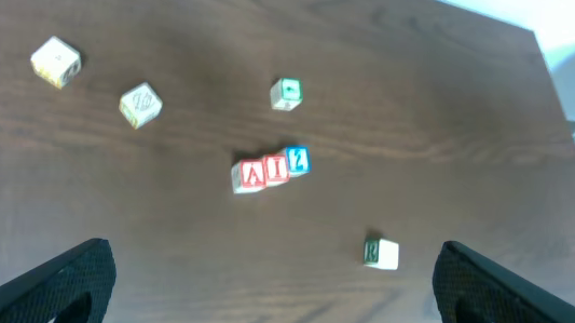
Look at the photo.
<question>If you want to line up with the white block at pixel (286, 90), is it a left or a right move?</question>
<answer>right</answer>
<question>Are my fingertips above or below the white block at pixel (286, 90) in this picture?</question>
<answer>below</answer>
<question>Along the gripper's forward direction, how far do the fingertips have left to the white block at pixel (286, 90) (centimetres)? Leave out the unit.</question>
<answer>35.5</answer>
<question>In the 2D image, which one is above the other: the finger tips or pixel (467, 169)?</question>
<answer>pixel (467, 169)</answer>
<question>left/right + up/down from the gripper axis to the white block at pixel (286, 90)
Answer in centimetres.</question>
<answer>right 1.8, then down 7.3</answer>
